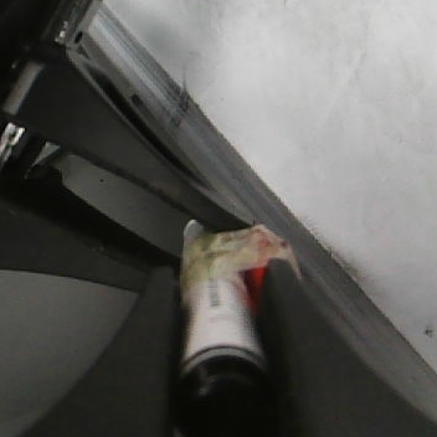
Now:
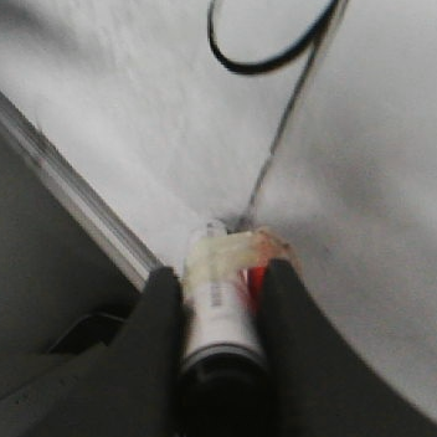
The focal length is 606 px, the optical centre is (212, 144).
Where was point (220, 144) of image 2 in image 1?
[402, 77]
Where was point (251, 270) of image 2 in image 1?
on the gripper
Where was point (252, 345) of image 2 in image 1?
on the gripper
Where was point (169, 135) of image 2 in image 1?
[339, 75]
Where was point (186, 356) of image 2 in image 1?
on the gripper
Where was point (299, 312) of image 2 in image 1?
on the gripper
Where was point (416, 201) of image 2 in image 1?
out of view
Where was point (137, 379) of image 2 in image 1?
on the gripper
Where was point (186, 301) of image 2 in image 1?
on the gripper
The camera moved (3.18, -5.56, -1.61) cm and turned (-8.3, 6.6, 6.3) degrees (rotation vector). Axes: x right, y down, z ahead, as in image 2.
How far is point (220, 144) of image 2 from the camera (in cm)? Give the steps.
In image 1: (402, 77)
Lens distortion: small
Corrected for the turn = (402, 77) rotated by (8.3, -6.6, -6.3) degrees = (319, -28)
Parallax in y = -28 - 144 = -172 px
Pixels from centre = -28 - 144 = -172 px
Depth = (focal length · move down - pixels from centre · move ahead) / parallax = (606 · (-5.56) - (-172) · (-1.61)) / (-172) = (-3369.36 - 276.92) / (-172) = -3646.28 / (-172) = 21.2 cm
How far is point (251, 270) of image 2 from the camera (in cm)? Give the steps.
In image 1: it moves with the camera, so can't triangulate
Estimated depth ≈ 11.2 cm
